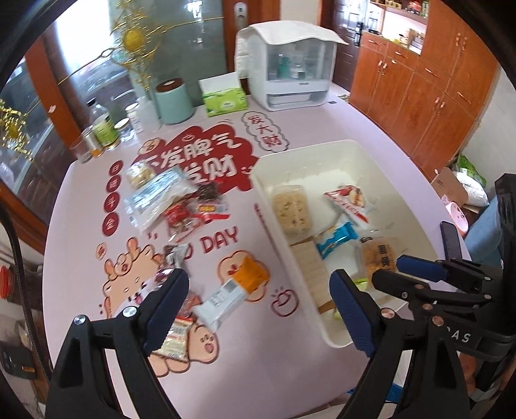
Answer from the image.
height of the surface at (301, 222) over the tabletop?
around 30 mm

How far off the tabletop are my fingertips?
around 189 mm

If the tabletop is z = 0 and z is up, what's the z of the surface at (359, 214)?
around 57 mm

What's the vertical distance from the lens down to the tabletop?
around 320 mm

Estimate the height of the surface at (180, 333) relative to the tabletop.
around 15 mm

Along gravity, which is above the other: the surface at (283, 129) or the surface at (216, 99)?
the surface at (216, 99)

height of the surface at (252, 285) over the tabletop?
around 16 mm

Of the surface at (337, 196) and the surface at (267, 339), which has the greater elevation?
the surface at (337, 196)

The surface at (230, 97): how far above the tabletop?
around 53 mm

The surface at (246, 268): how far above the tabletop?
around 18 mm

